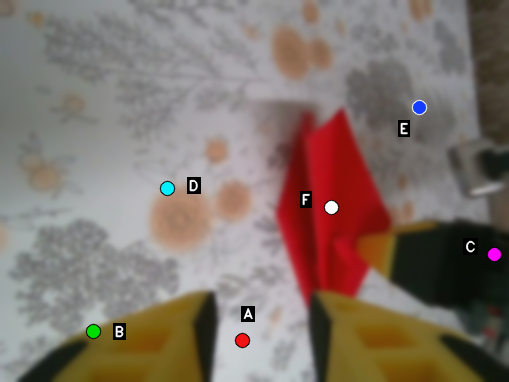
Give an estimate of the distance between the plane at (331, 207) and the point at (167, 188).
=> approximately 13.9 cm
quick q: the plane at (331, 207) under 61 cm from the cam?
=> yep
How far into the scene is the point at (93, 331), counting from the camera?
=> approximately 6.7 cm
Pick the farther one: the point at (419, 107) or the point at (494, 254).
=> the point at (419, 107)
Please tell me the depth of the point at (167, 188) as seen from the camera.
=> approximately 19.6 cm
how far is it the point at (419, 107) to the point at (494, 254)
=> approximately 28.1 cm
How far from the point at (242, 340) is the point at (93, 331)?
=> approximately 17.8 cm
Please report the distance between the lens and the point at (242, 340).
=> approximately 22.4 cm
